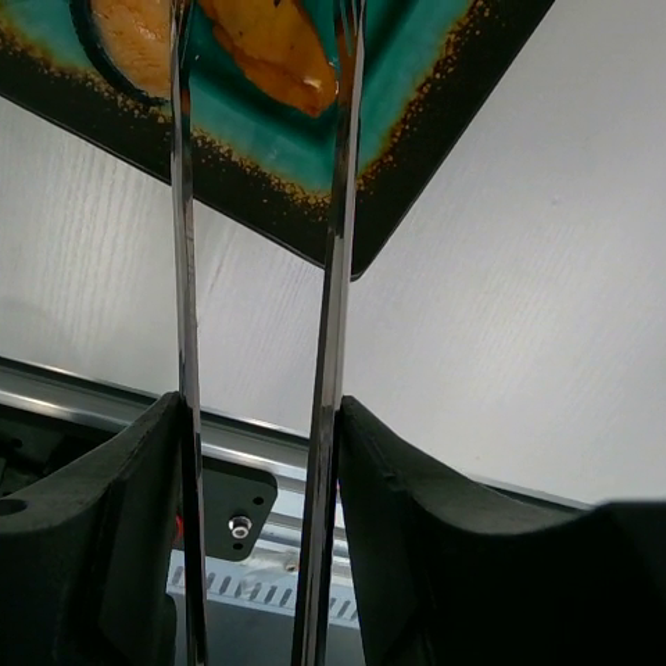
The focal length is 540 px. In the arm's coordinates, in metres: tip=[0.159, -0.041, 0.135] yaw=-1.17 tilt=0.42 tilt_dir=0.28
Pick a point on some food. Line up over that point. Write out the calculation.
Food: pixel (269, 35)
Where the gripper would land: (253, 263)
Error right in the picture ≈ 0.007 m
Error up in the picture ≈ 0.097 m
Picture right, in the arm's axes = (cos(yaw), sin(yaw)) = (cos(-1.17), sin(-1.17)) = (0.390, -0.921)
Picture up, in the arm's axes = (-sin(yaw), cos(yaw)) = (0.921, 0.390)
Move = error right * picture right + error up * picture up = 0.007 * (0.390, -0.921) + 0.097 * (0.921, 0.390) = (0.092, 0.031) m
New position = tip + move = (0.159, -0.041) + (0.092, 0.031) = (0.251, -0.010) m
Length of the move = sqrt(0.092^2 + 0.031^2) = 0.097 m
Lined up before moving (within 0.02 m)? 0.097 >= 0.02, so no
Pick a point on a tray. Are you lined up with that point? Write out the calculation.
Tray: pixel (439, 54)
Where the gripper would land: (253, 263)
Error right in the picture ≈ 0.073 m
Error up in the picture ≈ 0.091 m
Picture right, in the arm's axes = (cos(yaw), sin(yaw)) = (cos(-1.17), sin(-1.17)) = (0.390, -0.921)
Picture up, in the arm's axes = (-sin(yaw), cos(yaw)) = (0.921, 0.390)
Move = error right * picture right + error up * picture up = 0.073 * (0.390, -0.921) + 0.091 * (0.921, 0.390) = (0.112, -0.032) m
New position = tip + move = (0.159, -0.041) + (0.112, -0.032) = (0.271, -0.073) m
Length of the move = sqrt(0.112^2 + (-0.032)^2) = 0.116 m
Lined up (within 0.02 m)? 0.116 >= 0.02, so no
